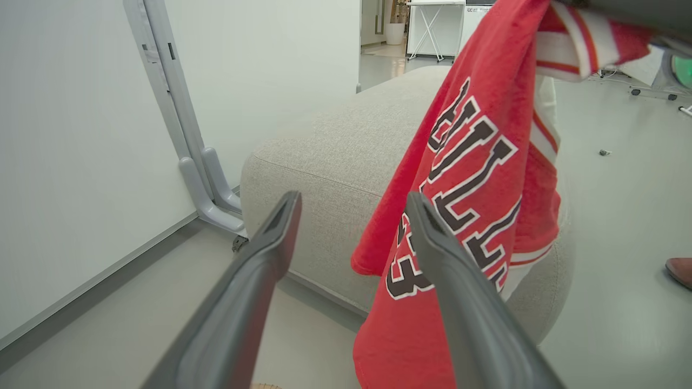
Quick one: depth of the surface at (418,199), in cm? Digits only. 10.3
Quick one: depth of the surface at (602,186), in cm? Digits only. 95.1
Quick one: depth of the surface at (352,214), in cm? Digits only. 37.3
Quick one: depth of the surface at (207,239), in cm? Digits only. 74.2
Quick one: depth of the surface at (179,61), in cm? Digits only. 59.6
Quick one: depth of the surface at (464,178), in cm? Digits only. 15.2
